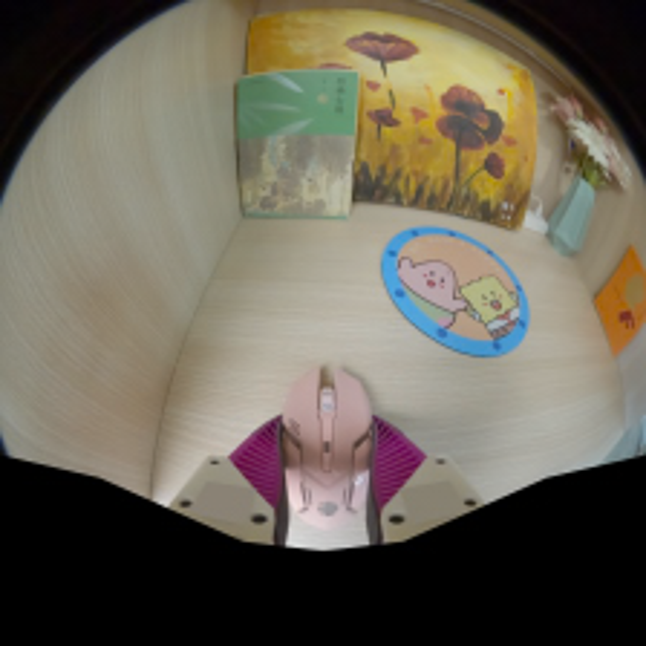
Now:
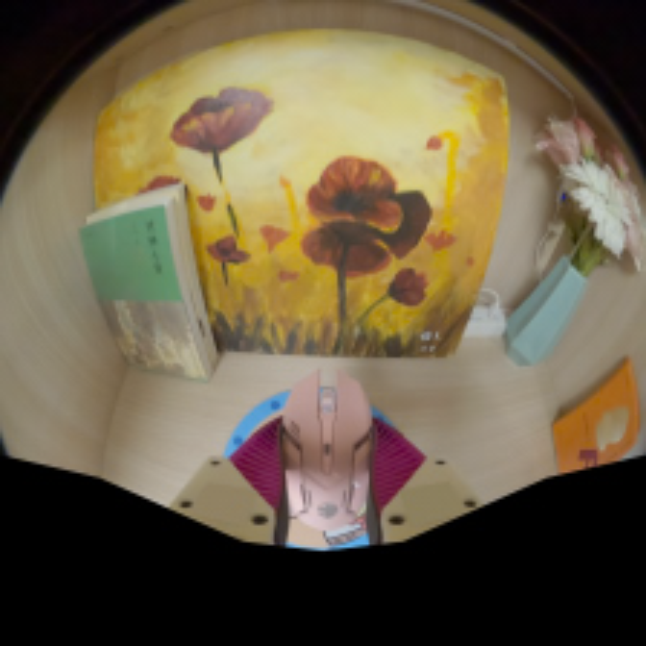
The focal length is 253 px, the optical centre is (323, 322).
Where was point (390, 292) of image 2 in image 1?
[485, 165]
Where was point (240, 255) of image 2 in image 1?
[394, 121]
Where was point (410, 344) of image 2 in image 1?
[496, 210]
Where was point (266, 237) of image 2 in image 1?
[414, 114]
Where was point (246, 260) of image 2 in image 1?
[397, 126]
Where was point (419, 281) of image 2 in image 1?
[500, 162]
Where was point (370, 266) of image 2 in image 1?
[474, 145]
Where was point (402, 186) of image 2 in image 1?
[488, 106]
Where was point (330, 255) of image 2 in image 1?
[452, 133]
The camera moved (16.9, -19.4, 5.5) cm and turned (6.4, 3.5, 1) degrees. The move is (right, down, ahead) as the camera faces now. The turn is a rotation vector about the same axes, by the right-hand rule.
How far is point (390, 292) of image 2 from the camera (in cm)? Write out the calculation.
Same point in image 1: (485, 165)
Lens distortion: too large to triangulate
Depth ~ 27.2 cm
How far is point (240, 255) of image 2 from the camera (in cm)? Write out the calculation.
Same point in image 1: (394, 121)
Lens distortion: too large to triangulate
Depth ~ 25.1 cm
